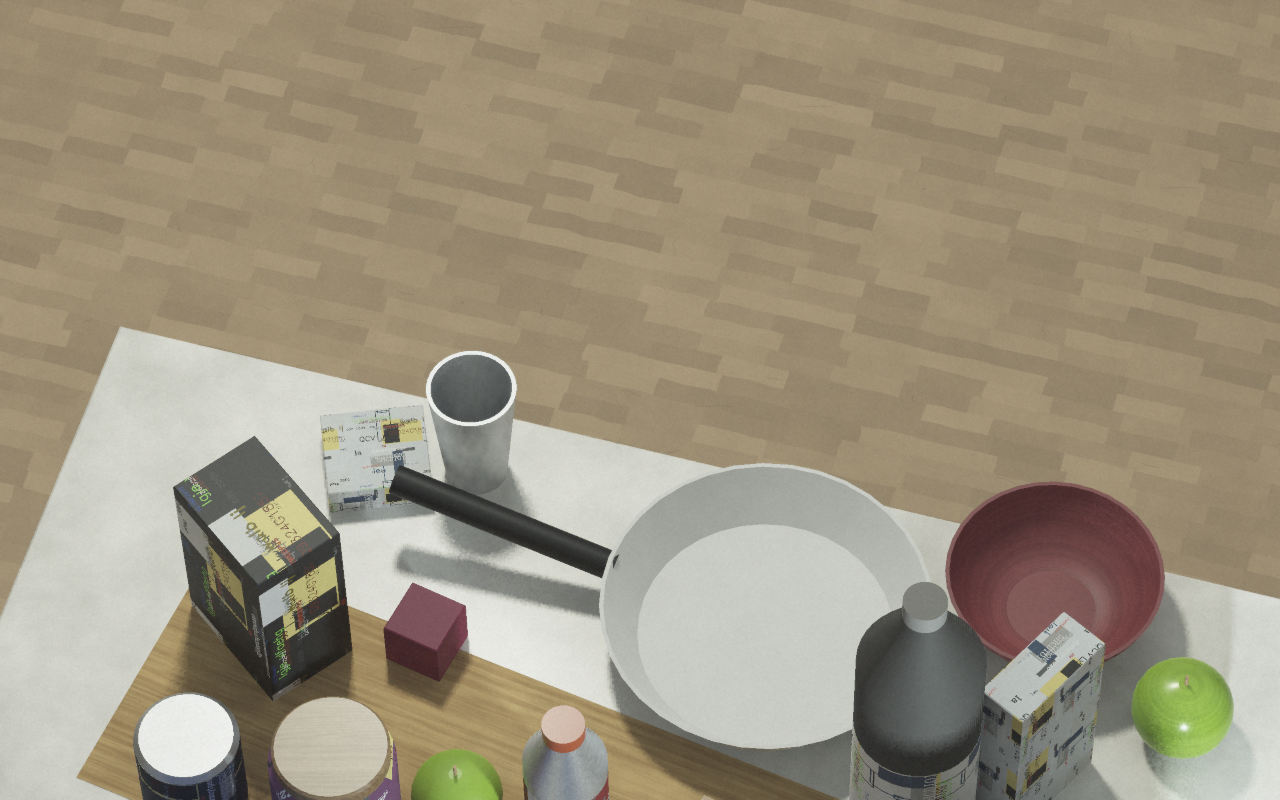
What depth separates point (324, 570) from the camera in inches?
144.54

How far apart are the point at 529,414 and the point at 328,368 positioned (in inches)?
7.83

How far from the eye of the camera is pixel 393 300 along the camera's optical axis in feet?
16.41

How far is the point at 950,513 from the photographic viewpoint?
15.953ft

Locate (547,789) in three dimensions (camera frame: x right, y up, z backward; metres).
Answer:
(-0.064, -0.268, -3.588)

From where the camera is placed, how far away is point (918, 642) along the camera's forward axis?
3450 mm

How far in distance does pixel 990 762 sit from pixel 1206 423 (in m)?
1.33

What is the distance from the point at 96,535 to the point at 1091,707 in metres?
0.75

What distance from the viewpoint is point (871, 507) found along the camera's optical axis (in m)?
3.80

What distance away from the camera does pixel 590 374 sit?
16.250 feet

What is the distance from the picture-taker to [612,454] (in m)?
3.87

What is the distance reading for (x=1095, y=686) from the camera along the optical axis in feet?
11.90

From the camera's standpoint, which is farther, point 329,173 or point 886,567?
point 329,173

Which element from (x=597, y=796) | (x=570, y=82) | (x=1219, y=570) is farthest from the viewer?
(x=570, y=82)

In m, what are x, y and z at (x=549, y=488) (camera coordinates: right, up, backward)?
(-0.067, -0.065, -3.858)

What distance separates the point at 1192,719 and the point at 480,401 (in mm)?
576

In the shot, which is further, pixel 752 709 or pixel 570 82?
pixel 570 82
